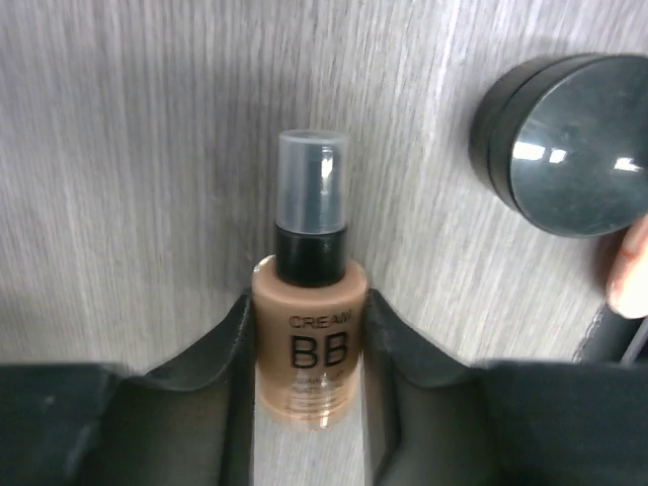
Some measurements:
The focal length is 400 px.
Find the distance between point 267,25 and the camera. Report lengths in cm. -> 11
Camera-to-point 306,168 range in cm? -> 10
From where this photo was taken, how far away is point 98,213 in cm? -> 14
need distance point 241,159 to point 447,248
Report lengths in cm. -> 8
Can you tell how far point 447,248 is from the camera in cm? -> 14
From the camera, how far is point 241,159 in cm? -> 13
